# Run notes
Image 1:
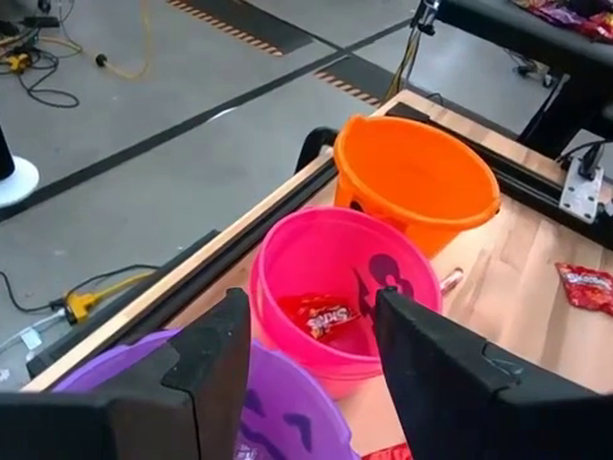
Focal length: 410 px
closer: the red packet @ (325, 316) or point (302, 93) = red packet @ (325, 316)
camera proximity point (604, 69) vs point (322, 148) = point (322, 148)
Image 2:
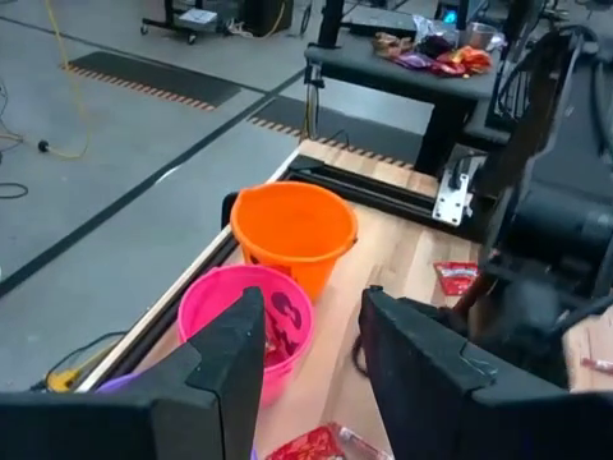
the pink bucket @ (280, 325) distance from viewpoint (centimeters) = 52.2
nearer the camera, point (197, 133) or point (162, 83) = point (197, 133)
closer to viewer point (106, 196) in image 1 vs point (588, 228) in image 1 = point (588, 228) in image 1
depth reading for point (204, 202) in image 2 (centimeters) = 209.3
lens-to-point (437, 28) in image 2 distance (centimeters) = 113.1
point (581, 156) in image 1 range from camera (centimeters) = 74.6
